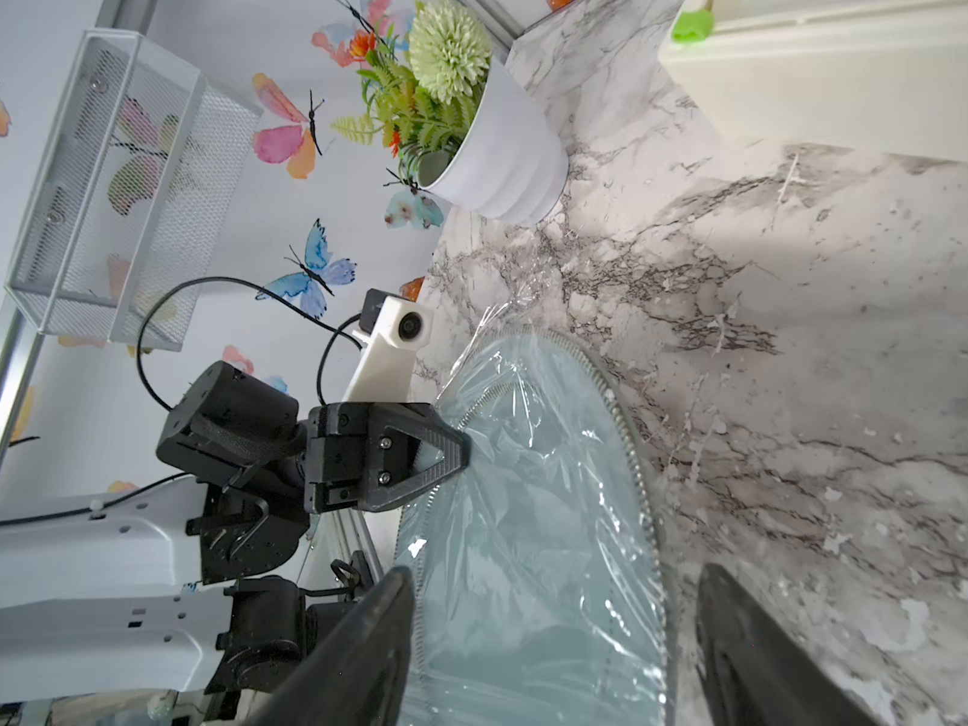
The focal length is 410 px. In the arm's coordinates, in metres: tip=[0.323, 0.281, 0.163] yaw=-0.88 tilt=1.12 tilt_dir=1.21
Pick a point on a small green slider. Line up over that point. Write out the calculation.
Small green slider: pixel (696, 23)
Going straight down, the gripper lands at: (783, 580)
Offset right in the image ≈ 0.043 m (measured in the arm's xy plane; from this camera angle, the point appears left of the landing spot)
Offset up in the image ≈ 0.247 m
Image right, in the arm's axes = (cos(yaw), sin(yaw)) = (cos(-0.88), sin(-0.88)) = (0.637, -0.771)
Image up, in the arm's axes = (-sin(yaw), cos(yaw)) = (0.771, 0.637)
Move = offset right * image right + offset up * image up = 0.043 * (0.637, -0.771) + 0.247 * (0.771, 0.637) = (0.218, 0.124) m
Goal = tip + move = (0.323, 0.281) + (0.218, 0.124) = (0.541, 0.405) m
Distance to move = sqrt(0.218^2 + 0.124^2) = 0.251 m
Already lined up (within 0.02 m)? 0.251 >= 0.02, so no
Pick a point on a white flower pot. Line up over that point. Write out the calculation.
White flower pot: pixel (506, 172)
Going straight down, the gripper lands at: (783, 580)
Offset right in the image ≈ -0.140 m
Offset up in the image ≈ 0.306 m
Image right, in the arm's axes = (cos(yaw), sin(yaw)) = (cos(-0.88), sin(-0.88)) = (0.637, -0.771)
Image up, in the arm's axes = (-sin(yaw), cos(yaw)) = (0.771, 0.637)
Move = offset right * image right + offset up * image up = -0.140 * (0.637, -0.771) + 0.306 * (0.771, 0.637) = (0.147, 0.303) m
Goal = tip + move = (0.323, 0.281) + (0.147, 0.303) = (0.470, 0.584) m
Distance to move = sqrt(0.147^2 + 0.303^2) = 0.337 m
Already lined up (within 0.02 m)? 0.337 >= 0.02, so no
